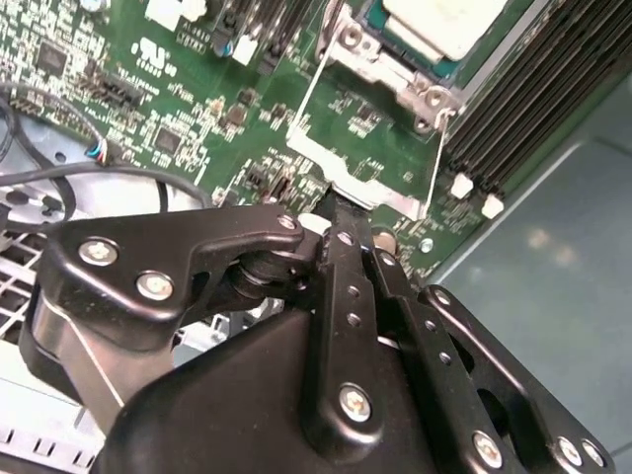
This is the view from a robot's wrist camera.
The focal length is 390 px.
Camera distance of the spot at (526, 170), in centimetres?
Approximately 19.6 cm.
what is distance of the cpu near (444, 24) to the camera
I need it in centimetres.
Approximately 15.8 cm.
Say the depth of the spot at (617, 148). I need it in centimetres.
Approximately 16.3 cm.
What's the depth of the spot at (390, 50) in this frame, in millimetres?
Approximately 167 mm.
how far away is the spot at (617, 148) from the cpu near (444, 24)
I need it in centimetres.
Approximately 9.0 cm.
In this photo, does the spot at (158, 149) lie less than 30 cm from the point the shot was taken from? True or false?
True.
